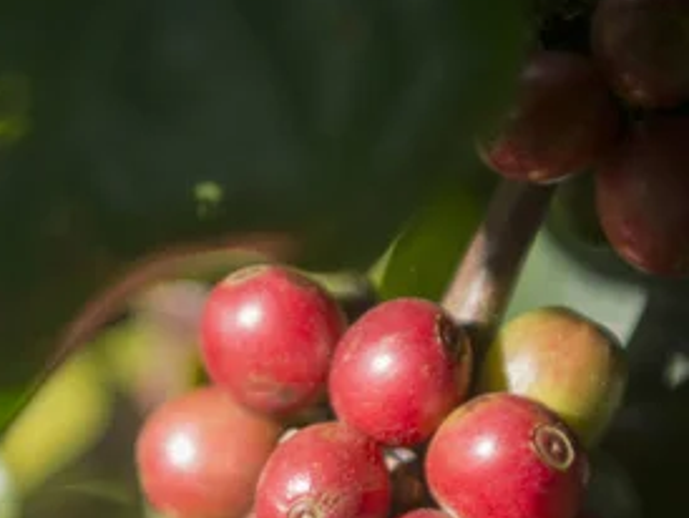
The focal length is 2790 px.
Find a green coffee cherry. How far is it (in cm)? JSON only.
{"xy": [559, 368], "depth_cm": 25.2}
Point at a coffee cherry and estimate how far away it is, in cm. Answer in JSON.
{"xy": [506, 471], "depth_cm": 24.0}
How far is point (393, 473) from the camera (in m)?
0.26
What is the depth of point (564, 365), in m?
0.25
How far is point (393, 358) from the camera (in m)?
0.24
